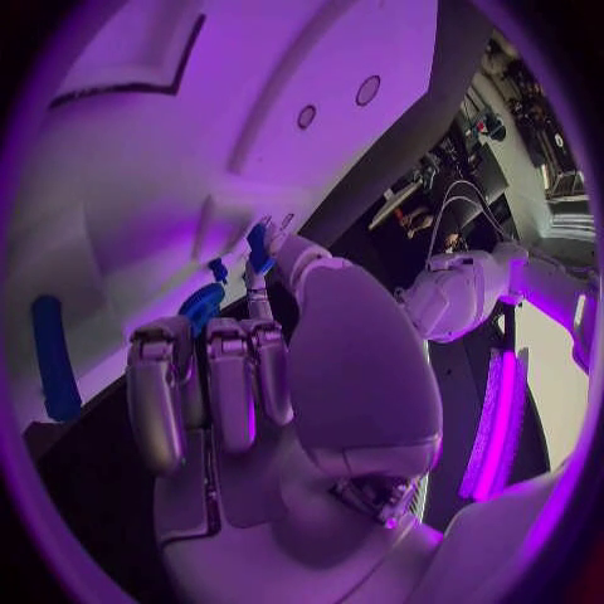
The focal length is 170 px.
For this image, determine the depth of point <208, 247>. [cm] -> 10.9 centimeters
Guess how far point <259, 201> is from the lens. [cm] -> 11.4 centimeters
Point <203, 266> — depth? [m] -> 0.136 meters
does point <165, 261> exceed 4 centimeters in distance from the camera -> yep
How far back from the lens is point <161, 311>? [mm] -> 133 millimeters
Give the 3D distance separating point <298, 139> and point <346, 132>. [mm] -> 50 millimeters
